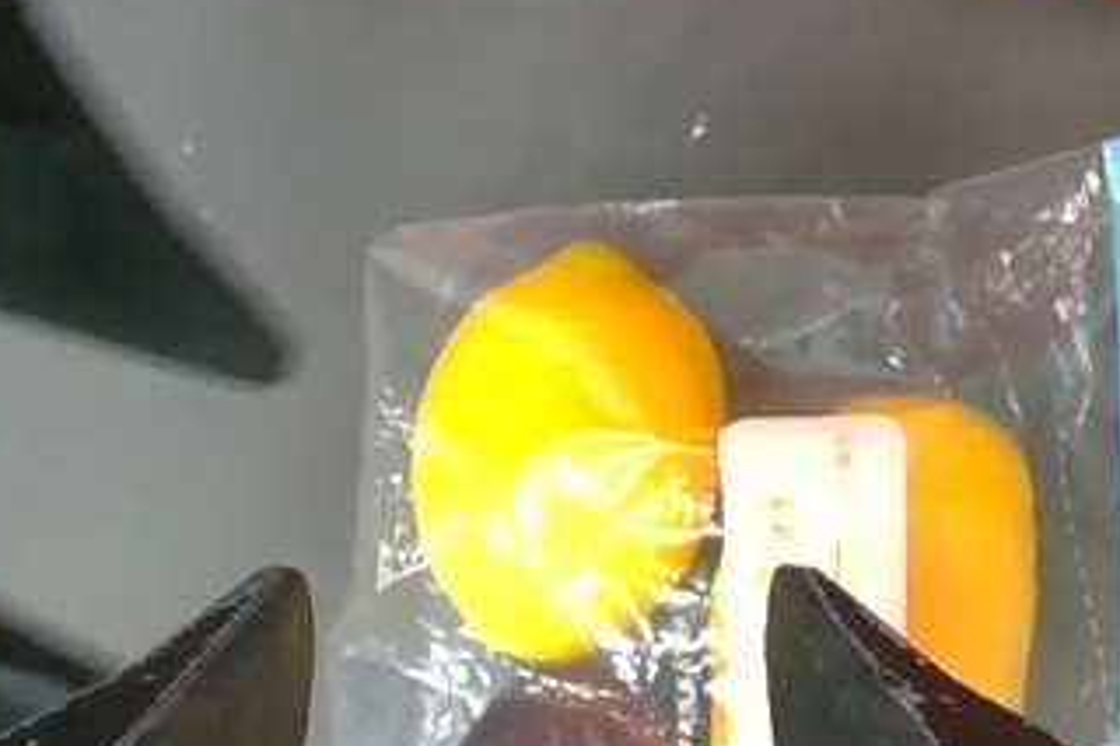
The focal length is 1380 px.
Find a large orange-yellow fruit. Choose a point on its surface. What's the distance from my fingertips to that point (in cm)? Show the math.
Where the fingertips would meet: pixel (535, 597), depth ≈ 14.9 cm
Large orange-yellow fruit: pixel (575, 397), depth ≈ 28.1 cm
Ahead = object depth − fingertip depth = 28.1 − 14.9 = 13.2 cm
Right of the fingertips ≈ 0.5 cm
Down from the fingertips ≈ -2.3 cm
Total distance = √(ahead² + right² + down²) = √(13.2² + 0.5² + (-2.3)²) = 13.4 cm
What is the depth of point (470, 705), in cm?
30.8
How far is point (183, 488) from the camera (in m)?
0.39
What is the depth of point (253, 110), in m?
0.39
